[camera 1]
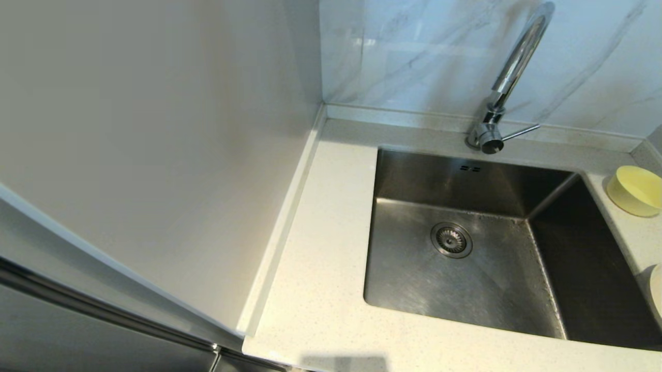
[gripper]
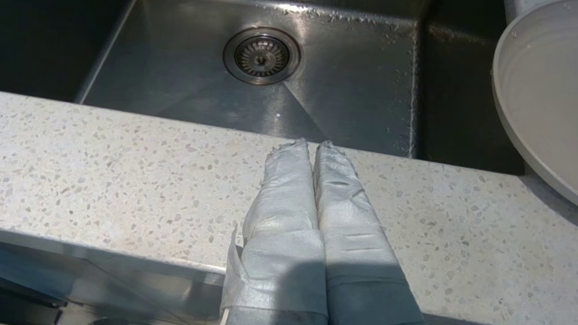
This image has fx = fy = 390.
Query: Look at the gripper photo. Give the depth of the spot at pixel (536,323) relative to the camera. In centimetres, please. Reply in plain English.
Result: The image puts the spot at pixel (536,323) at a depth of 20.4 cm.
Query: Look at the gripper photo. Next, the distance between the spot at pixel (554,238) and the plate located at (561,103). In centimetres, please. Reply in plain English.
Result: Straight-line distance, the spot at pixel (554,238) to the plate located at (561,103): 10.4 cm.
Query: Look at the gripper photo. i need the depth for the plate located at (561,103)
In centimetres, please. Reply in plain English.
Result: The plate located at (561,103) has a depth from the camera of 27.8 cm.
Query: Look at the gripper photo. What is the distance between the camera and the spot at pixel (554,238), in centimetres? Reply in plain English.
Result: The camera depth at the spot at pixel (554,238) is 23.0 cm.
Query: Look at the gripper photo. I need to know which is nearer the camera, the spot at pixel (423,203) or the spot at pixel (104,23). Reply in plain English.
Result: Depth-wise, of the spot at pixel (423,203) and the spot at pixel (104,23), the nearer is the spot at pixel (423,203).
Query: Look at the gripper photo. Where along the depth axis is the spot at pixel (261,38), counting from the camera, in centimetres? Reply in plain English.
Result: The camera sees the spot at pixel (261,38) at a depth of 63.7 cm.
